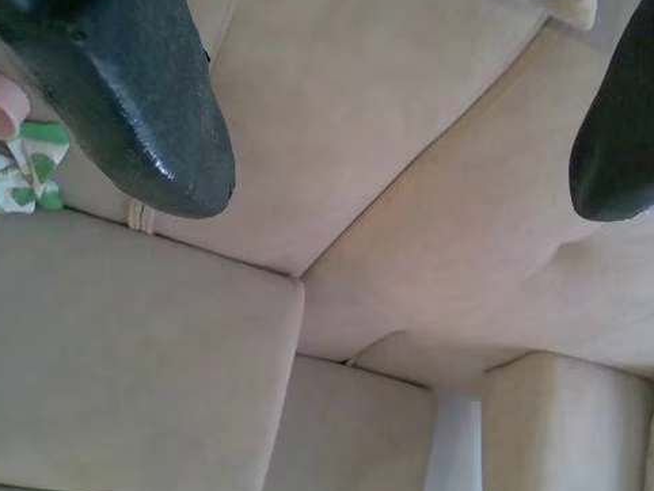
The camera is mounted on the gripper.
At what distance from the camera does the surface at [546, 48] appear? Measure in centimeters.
approximately 55.5 cm
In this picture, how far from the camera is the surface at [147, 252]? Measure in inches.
approximately 33.5 in
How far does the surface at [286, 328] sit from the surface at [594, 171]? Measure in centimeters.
approximately 84.8 cm
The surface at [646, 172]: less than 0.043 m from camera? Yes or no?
no
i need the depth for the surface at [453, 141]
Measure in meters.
approximately 0.680 m
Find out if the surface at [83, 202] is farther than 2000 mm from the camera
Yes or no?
no
